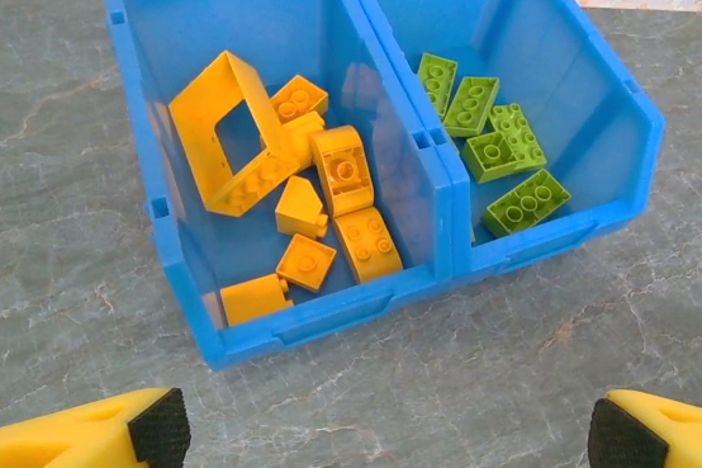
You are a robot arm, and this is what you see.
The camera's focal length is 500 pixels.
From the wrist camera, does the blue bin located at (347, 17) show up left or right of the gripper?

left

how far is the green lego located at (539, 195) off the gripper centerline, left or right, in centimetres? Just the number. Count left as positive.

-11.6

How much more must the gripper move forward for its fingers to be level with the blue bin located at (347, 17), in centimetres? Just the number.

28.0

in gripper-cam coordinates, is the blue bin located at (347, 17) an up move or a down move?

up

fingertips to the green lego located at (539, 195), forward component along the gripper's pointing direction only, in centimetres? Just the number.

29.3

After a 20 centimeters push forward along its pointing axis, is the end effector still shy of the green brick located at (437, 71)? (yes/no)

yes

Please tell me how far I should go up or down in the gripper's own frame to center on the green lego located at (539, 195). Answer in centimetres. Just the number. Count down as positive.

7.4

